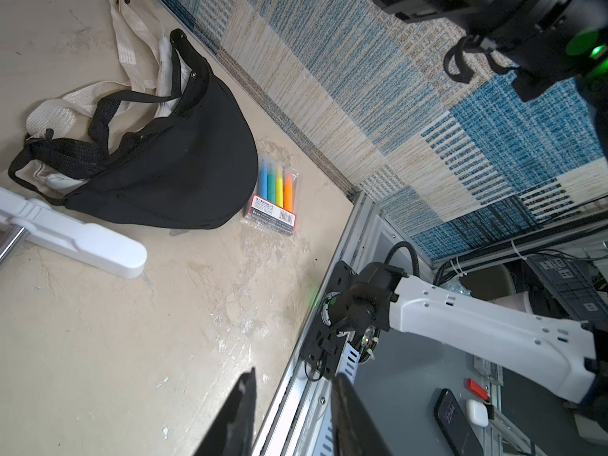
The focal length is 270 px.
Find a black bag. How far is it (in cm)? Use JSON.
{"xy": [178, 177], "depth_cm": 38.3}
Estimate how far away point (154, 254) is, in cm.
36.9
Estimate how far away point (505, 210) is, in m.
0.557
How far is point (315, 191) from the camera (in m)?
0.587
